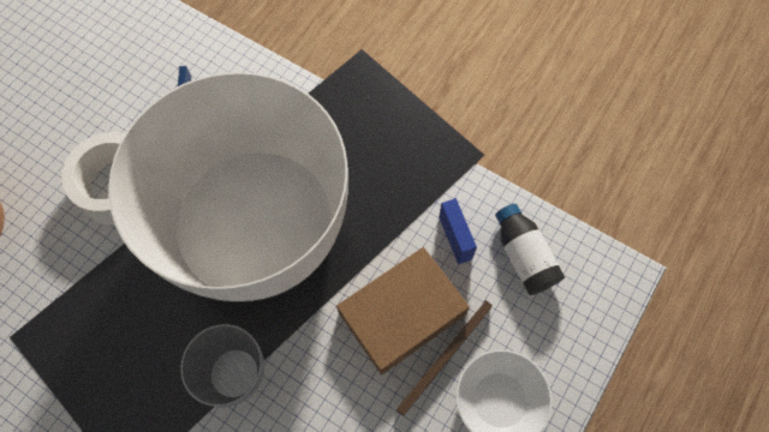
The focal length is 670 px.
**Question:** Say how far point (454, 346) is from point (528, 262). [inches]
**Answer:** approximately 5 inches

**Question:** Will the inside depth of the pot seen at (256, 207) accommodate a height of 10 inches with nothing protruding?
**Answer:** no

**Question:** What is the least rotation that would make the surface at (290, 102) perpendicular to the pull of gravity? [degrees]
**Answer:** approximately 85 degrees

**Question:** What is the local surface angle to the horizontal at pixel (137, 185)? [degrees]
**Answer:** approximately 82 degrees

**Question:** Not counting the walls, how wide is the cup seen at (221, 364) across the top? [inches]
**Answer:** approximately 3 inches

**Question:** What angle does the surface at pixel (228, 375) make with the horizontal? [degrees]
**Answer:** approximately 0 degrees

